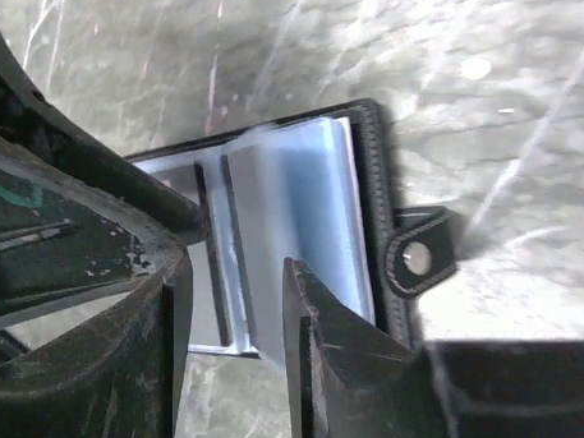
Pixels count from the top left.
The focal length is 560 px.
- I want to know how far the spot at pixel column 423, row 189 is from the camera.
Options: 0.199 m | 0.878 m | 0.418 m | 1.844 m
- 0.199 m
- how far away is the spot at pixel column 575, row 166 from the camera in this shot
Options: 0.240 m | 0.170 m
- 0.170 m
- I wonder if the spot at pixel column 331, row 175 is further away from the camera than the spot at pixel column 391, row 268.
Options: Yes | No
- Yes
- Determine whether the spot at pixel column 61, row 9 or the spot at pixel column 404, row 9 is closer to the camera.
Options: the spot at pixel column 61, row 9 | the spot at pixel column 404, row 9
- the spot at pixel column 404, row 9
- distance from camera to the spot at pixel column 309, row 374?
Options: 0.210 m | 0.048 m | 0.100 m
- 0.100 m
